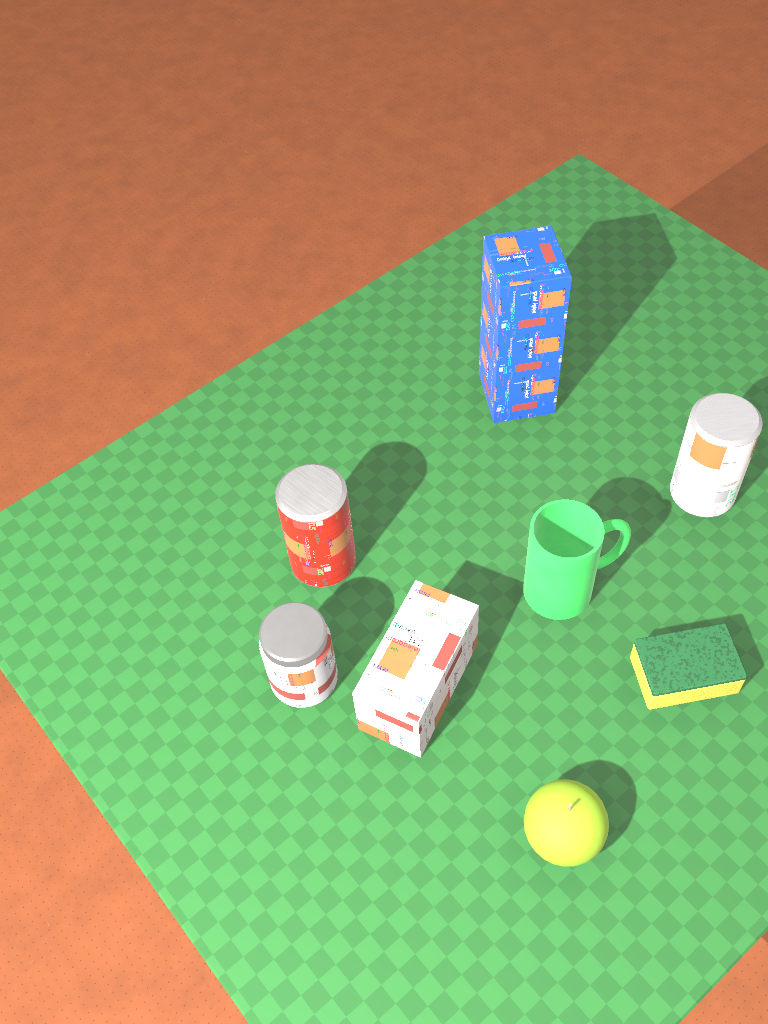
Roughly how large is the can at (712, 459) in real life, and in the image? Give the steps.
Real span ~ 12.9 cm
Edge pixels: (695, 514), (734, 395)
Span in pixels = sqrt((734 - 695)**2 + (514 - 395)**2) = 125 px
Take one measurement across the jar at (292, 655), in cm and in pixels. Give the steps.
Real span ~ 6.1 cm
Edge pixels: (264, 663), (332, 646)
Span in pixels = sqrt((332 - 264)**2 + (663 - 646)**2) = 70 px
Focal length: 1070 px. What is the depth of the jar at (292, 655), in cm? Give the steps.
Distance = focal length * real span / span in pixels = 1070 * 6.1 / 70 = 93.2 cm
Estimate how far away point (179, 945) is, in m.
1.777
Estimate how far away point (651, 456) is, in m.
1.132
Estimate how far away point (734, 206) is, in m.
2.759
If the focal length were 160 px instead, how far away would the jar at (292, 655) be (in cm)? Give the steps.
Distance = focal length * real span / span in pixels = 160 * 6.1 / 70 = 13.9 cm
